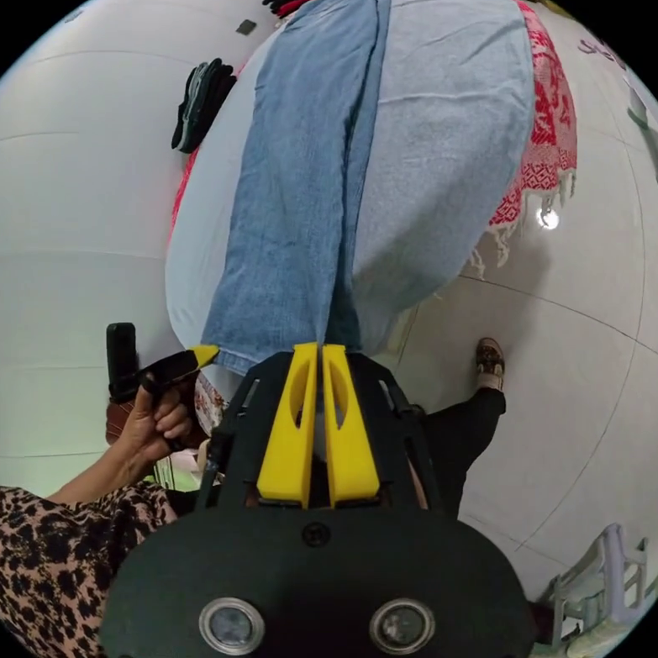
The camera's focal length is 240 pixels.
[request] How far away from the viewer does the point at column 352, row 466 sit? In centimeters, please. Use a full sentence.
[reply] Seen from the camera, the point at column 352, row 466 lies at a depth of 6.2 cm.
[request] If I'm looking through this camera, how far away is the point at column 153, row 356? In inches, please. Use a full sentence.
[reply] The distance between the lens and the point at column 153, row 356 is 52.5 in.
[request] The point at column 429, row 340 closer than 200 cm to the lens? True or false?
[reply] true
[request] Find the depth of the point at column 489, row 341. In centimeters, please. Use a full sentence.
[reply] The point at column 489, row 341 sits 92.8 cm from the camera.
